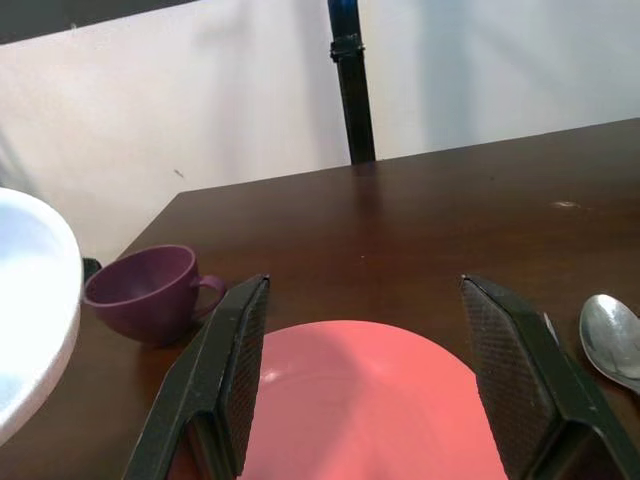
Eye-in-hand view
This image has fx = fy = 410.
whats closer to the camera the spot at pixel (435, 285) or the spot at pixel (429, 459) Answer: The spot at pixel (429, 459)
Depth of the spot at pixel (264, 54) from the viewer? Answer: 826 mm
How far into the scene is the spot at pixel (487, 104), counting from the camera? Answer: 850 mm
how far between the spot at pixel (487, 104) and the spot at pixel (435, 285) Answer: 658 mm
